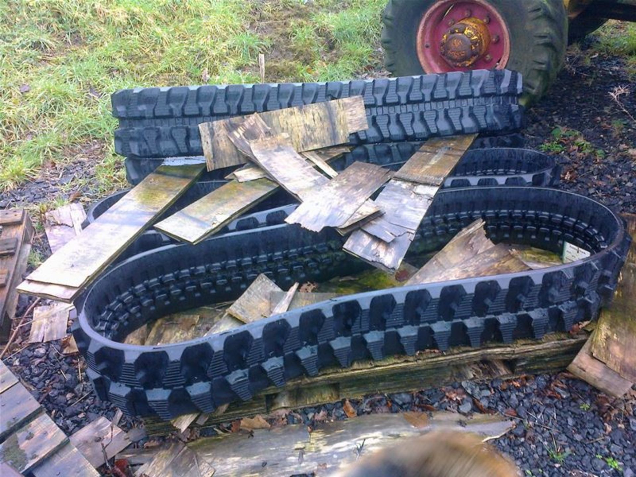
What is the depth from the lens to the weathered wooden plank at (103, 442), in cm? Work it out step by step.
Edge pixels: (83, 455), (120, 428)
Actual size across the line of sight: about 21.8 cm
Apparent size = sqrt((120 - 83)^2 + (455 - 428)^2) = 46 px
Focal length: about 510 px
Distance from the camera = focal length * actual size / apparent size = 510 * 21.8 / 46 = 241.7 cm
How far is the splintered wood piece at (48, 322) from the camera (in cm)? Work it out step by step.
Edge pixels: (28, 342), (72, 304)
Actual size across the line of sight: about 35.4 cm
Apparent size = sqrt((72 - 28)^2 + (342 - 304)^2) = 58 px
Distance from the camera = focal length * actual size / apparent size = 510 * 35.4 / 58 = 311.3 cm
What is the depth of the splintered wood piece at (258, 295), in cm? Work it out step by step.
Edge pixels: (274, 282), (239, 320)
Actual size across the line of sight: about 28.0 cm
Apparent size = sqrt((274 - 239)^2 + (320 - 282)^2) = 52 px
Distance from the camera = focal length * actual size / apparent size = 510 * 28.0 / 52 = 274.6 cm
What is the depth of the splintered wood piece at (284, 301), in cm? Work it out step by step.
Edge pixels: (298, 283), (269, 316)
Actual size across the line of sight: about 23.2 cm
Apparent size = sqrt((298 - 269)^2 + (316 - 283)^2) = 44 px
Distance from the camera = focal length * actual size / apparent size = 510 * 23.2 / 44 = 268.9 cm
